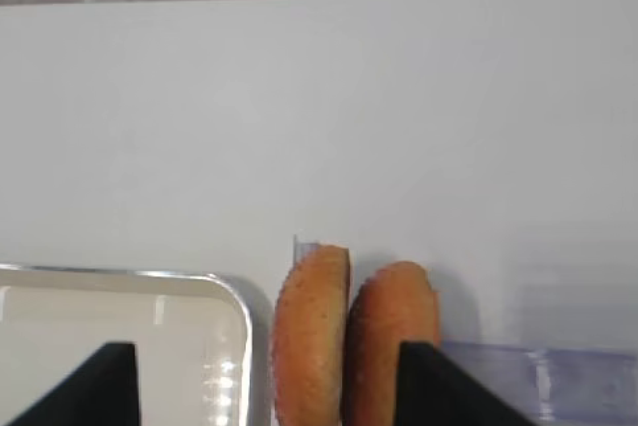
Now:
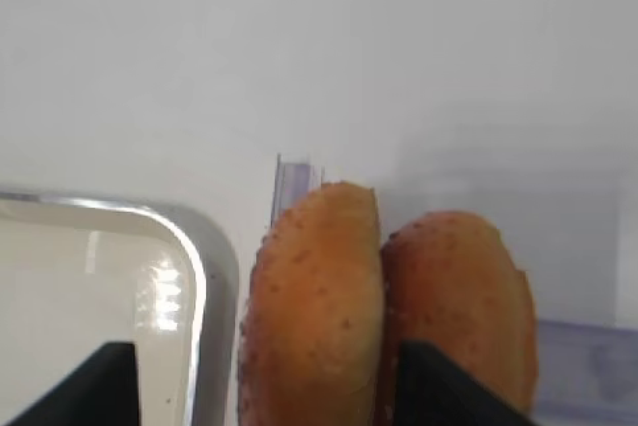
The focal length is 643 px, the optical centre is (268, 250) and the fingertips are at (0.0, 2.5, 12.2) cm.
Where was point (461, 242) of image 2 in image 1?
[399, 276]
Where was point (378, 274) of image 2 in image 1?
[344, 290]
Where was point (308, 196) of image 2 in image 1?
[307, 253]
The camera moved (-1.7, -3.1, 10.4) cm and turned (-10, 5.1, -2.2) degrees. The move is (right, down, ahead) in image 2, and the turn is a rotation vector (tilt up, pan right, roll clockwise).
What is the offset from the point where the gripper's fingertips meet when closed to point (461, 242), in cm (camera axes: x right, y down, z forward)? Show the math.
Match in image 1: (399, 276)
Lens distortion: small
With the camera's turn undone = (399, 276) rotated by (10, -5.1, 2.2) degrees = (342, 168)
Shift in x = 342 - 461 = -119 px
Pixels from centre = 342 - 268 = 74 px
Depth = (focal length * move right - pixels from centre * move ahead) / shift = (643 * (-1.7) - 74 * 10.4) / (-119) = (-1093.1 - 769.6) / (-119) = -1862.7 / (-119) = 15.7 cm
Right of the camera = (x - centre x) * depth / focal length = (461 - 268) * 15.7 / 643 = 4.7 cm
Down from the camera = (y - centre y) * depth / focal length = (242 - 250) * 15.7 / 643 = -0.2 cm
Offset = (right, down, depth) - fingertips = (4.7, -0.2, 15.7) - (0.0, 2.5, 12.2) = (4.7, -2.7, 3.5) cm
Would closing now pinch that exact spot? no
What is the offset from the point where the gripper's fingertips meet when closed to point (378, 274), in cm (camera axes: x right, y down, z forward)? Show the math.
Match in image 1: (344, 290)
Lens distortion: small
With the camera's turn undone = (344, 290) rotated by (10, -5.1, 2.2) degrees = (287, 179)
Shift in y = 179 - 274 = -95 px
Pixels from centre = 179 - 250 = -71 px
Depth = (focal length * move down - pixels from centre * move ahead) / shift = (643 * (-3.1) - (-71) * 10.4) / (-95) = (-1993.3 - (-738.4)) / (-95) = -1254.9 / (-95) = 13.2 cm
Right of the camera = (x - centre x) * depth / focal length = (378 - 268) * 13.2 / 643 = 2.3 cm
Down from the camera = (y - centre y) * depth / focal length = (274 - 250) * 13.2 / 643 = 0.5 cm
Offset = (right, down, depth) - fingertips = (2.3, 0.5, 13.2) - (0.0, 2.5, 12.2) = (2.3, -2.0, 1.0) cm
Would closing now pinch that exact spot? no
